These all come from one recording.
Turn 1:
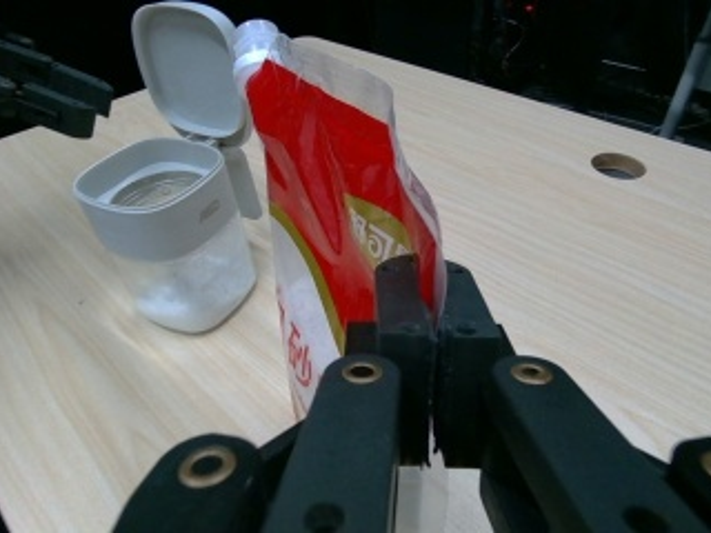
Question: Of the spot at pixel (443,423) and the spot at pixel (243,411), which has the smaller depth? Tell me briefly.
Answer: The spot at pixel (443,423), by the look of it.

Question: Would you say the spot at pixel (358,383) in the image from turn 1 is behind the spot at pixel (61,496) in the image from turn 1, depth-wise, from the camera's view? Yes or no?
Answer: no

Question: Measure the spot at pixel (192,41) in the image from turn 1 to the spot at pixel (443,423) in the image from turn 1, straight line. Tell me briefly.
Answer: approx 280 millimeters

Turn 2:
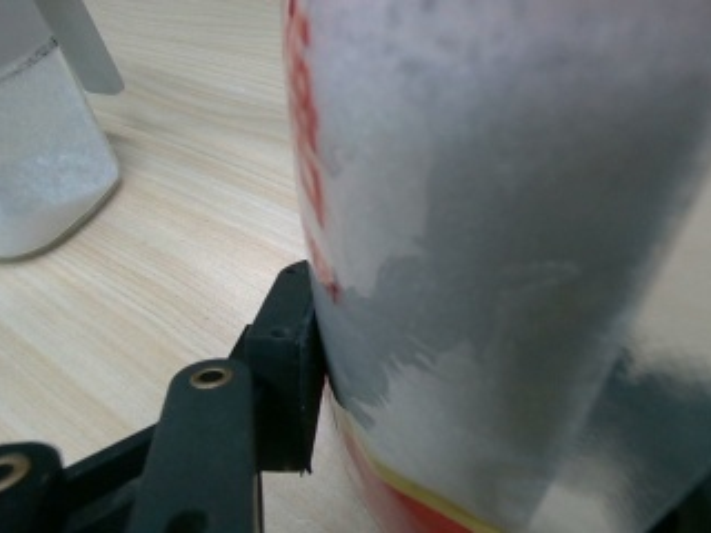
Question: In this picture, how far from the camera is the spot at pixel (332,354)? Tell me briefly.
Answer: Close to 81 millimeters.

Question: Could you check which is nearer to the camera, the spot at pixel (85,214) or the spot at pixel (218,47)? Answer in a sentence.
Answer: The spot at pixel (85,214) is the nearer one.

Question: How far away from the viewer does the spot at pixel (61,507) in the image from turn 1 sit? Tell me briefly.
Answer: 248 millimeters, roughly.

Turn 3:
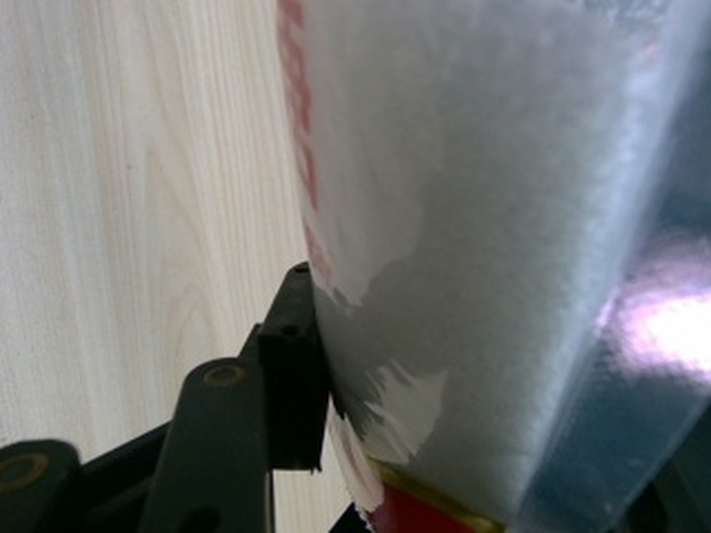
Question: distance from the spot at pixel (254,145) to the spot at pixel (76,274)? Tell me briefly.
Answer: Straight line: 151 millimeters.

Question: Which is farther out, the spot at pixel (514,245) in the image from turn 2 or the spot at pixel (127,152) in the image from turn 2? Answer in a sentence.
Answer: The spot at pixel (127,152) in the image from turn 2 is deeper.

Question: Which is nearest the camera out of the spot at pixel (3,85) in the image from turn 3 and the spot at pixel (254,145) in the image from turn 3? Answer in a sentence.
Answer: The spot at pixel (3,85) in the image from turn 3 is closer to the camera.

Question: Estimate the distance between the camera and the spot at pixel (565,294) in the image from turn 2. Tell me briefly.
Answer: Close to 49 millimeters.

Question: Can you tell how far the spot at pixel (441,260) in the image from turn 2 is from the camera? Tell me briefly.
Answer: Roughly 54 millimeters.

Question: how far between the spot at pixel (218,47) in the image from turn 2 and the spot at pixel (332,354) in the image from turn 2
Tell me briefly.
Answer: Looks like 329 millimeters.

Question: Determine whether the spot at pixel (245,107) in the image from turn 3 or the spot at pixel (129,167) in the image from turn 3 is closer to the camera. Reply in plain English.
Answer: Going with the spot at pixel (129,167) in the image from turn 3.

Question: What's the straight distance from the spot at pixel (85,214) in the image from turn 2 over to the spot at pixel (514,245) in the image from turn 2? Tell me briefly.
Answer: Approximately 213 millimeters.

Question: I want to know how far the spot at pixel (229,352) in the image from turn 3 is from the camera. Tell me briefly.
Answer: Roughly 300 millimeters.

